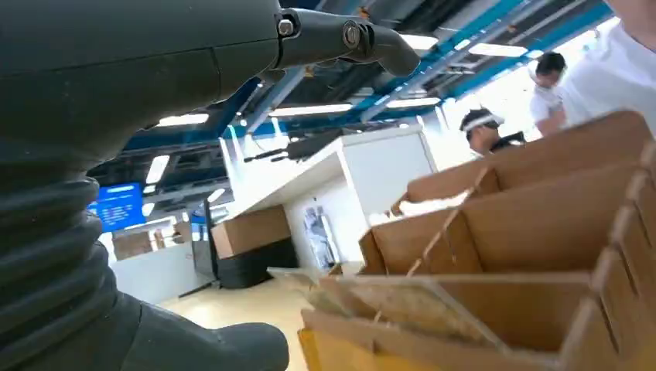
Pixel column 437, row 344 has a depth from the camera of 140mm.
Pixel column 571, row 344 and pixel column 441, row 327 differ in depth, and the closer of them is pixel column 571, row 344.
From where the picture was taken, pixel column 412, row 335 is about 152mm away.
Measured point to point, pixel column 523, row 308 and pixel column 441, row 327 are 36mm apart.
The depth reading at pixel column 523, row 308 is 137mm.
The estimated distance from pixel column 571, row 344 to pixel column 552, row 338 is 33mm.
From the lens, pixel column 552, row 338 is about 130mm away.
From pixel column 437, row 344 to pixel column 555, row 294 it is 49mm.
